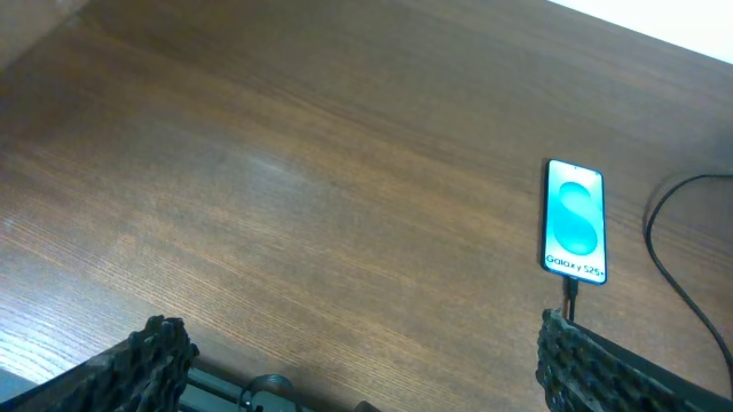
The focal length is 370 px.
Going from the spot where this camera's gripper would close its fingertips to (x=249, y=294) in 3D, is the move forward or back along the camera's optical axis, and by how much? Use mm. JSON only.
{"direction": "forward", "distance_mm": 279}

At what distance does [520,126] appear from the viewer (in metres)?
0.52

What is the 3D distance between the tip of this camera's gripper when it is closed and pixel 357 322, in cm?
29.3

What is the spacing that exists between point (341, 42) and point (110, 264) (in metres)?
0.41

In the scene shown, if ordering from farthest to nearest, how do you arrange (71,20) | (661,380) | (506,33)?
(506,33)
(71,20)
(661,380)

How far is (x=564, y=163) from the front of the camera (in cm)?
49.3

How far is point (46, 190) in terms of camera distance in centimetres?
39.3

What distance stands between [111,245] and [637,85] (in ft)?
2.50

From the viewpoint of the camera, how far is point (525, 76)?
56.6 centimetres

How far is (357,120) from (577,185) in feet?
0.97

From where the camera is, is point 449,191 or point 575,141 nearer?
point 449,191

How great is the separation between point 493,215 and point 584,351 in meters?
0.39

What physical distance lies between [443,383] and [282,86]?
1.335ft

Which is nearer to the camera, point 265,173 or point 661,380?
point 661,380

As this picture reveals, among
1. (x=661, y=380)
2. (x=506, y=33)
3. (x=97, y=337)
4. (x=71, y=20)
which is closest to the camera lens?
(x=661, y=380)

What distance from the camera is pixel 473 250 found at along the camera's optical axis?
1.402ft

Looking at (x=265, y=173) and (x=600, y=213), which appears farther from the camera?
(x=600, y=213)

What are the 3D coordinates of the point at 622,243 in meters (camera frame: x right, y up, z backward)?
(0.316, -0.045, -0.457)

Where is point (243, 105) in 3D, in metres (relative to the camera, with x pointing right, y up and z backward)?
(-0.159, 0.129, -0.474)

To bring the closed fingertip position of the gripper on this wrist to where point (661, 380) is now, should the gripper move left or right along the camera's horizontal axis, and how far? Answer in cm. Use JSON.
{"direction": "right", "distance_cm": 5.3}

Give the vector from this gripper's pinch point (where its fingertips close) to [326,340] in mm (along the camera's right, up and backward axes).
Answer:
(-39, -98, -270)

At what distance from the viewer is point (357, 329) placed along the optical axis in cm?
37.3

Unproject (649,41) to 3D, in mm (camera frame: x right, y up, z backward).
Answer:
(494, 289, -643)

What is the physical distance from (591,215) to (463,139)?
186 millimetres

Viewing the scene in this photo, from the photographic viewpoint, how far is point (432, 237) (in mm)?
428

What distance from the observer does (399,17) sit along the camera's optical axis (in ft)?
1.93

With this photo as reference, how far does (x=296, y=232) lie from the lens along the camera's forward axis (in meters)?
0.41
